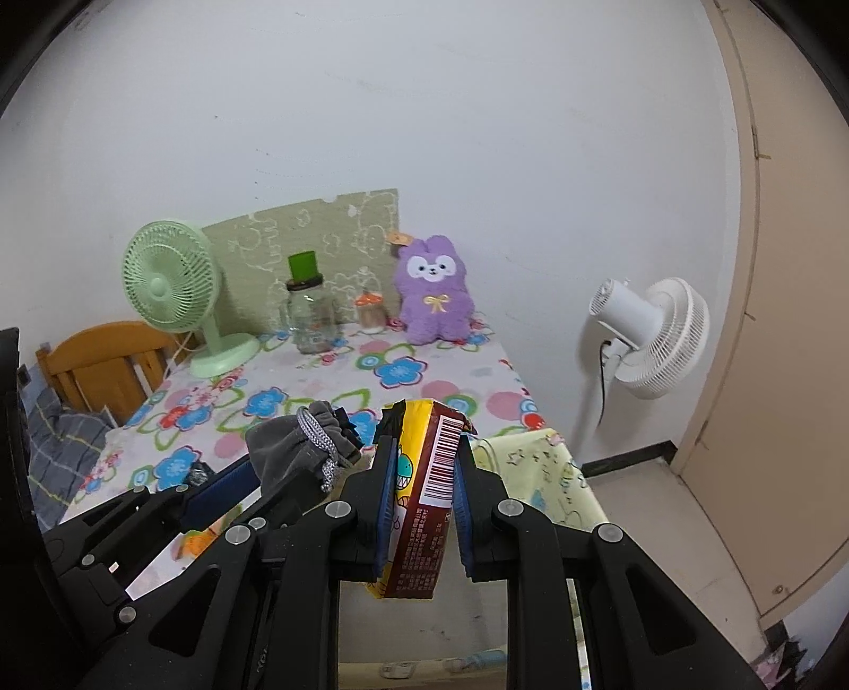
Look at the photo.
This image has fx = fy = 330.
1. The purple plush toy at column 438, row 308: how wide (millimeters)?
It measures about 121mm.
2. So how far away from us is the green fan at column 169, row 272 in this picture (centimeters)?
Maybe 40.8cm.
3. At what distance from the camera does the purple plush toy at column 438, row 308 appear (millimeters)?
The purple plush toy at column 438, row 308 sits about 571mm away.
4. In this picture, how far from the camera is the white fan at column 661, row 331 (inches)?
Its depth is about 21.2in.
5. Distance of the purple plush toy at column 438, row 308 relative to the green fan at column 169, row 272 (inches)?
Close to 18.9in.
